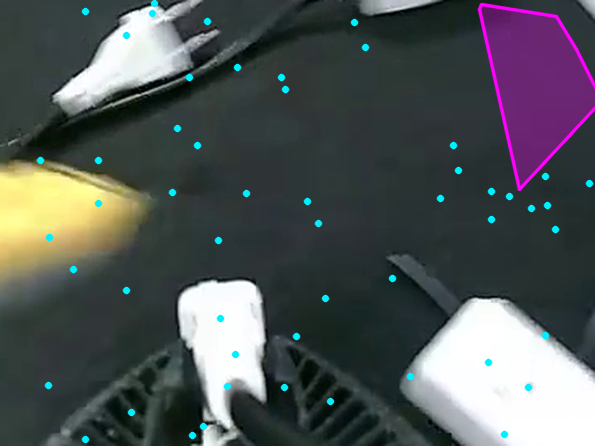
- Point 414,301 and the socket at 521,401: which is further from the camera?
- Point 414,301 is the farther one.
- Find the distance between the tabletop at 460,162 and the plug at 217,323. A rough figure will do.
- I'd say 0.15 m.
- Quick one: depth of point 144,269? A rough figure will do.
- Its depth is about 0.23 m.
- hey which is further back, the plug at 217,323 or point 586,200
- Point 586,200 sits farther back.
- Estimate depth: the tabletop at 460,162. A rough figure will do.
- 0.25 m from the camera.
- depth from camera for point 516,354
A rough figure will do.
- About 0.19 m.
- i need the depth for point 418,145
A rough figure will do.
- Roughly 0.25 m from the viewpoint.
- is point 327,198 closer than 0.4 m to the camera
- Yep
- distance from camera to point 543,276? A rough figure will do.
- Its depth is about 0.23 m.
